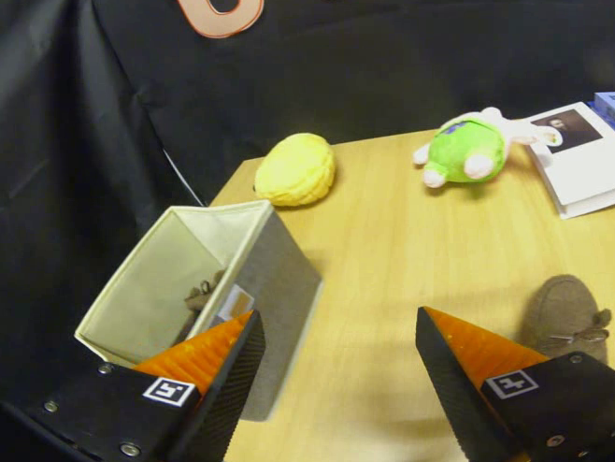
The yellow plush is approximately 0.148 meters in width.
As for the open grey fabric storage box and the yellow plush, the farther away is the yellow plush.
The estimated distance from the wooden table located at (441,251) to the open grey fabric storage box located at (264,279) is 0.240 meters.
